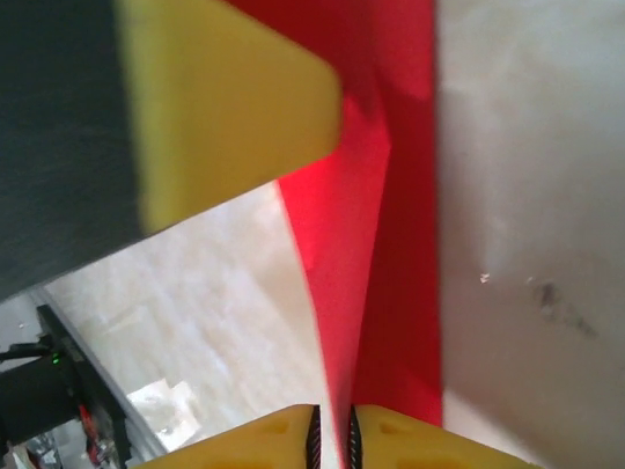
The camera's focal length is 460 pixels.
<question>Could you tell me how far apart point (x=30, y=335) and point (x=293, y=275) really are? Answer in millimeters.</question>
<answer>Somewhere around 578 millimeters.</answer>
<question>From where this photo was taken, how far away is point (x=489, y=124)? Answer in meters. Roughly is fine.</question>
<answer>About 0.08 meters.</answer>
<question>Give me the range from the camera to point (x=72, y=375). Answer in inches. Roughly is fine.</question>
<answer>15 inches, roughly.</answer>
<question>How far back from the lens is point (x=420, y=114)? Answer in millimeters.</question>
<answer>86 millimeters.</answer>
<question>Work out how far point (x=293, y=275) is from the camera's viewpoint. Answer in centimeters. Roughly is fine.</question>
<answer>About 13 centimeters from the camera.</answer>
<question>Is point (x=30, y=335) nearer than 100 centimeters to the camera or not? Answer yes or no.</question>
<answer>yes</answer>
